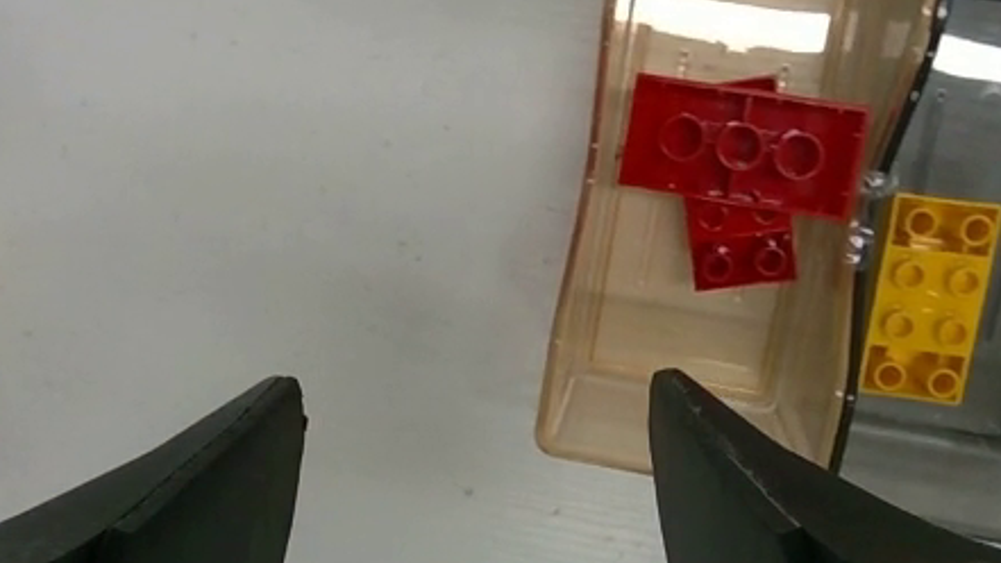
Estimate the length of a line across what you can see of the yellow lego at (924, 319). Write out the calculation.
Real span ≈ 6.2 cm
Endpoints: (909, 397), (949, 199)
Span in pixels = √((949 - 909)² + (397 - 199)²) = 202 px
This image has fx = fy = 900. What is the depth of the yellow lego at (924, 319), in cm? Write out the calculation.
Depth = focal length × real span / span in pixels = 900 × 6.2 / 202 = 27.6 cm
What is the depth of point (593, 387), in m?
0.308
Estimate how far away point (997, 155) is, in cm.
28.1
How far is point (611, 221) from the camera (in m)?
0.303
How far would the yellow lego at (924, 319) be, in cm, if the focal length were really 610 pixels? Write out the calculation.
Depth = focal length × real span / span in pixels = 610 × 6.2 / 202 = 18.7 cm
